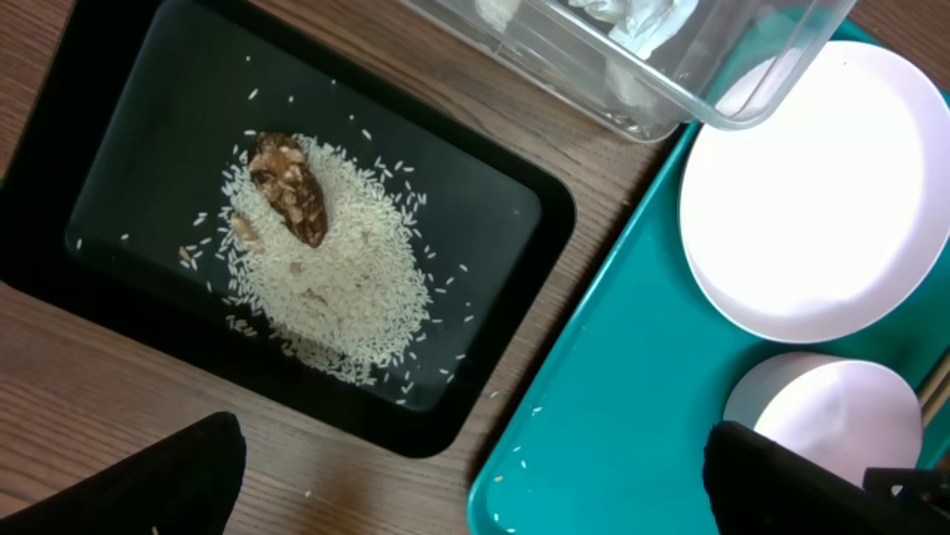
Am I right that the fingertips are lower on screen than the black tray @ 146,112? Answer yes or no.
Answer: yes
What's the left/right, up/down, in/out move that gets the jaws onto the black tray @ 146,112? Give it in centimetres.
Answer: left by 18.7 cm, up by 3.3 cm, forward by 21.0 cm
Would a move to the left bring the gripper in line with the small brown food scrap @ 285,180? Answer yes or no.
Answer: yes
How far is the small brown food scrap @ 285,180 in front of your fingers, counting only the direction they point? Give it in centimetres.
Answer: 18.7 cm
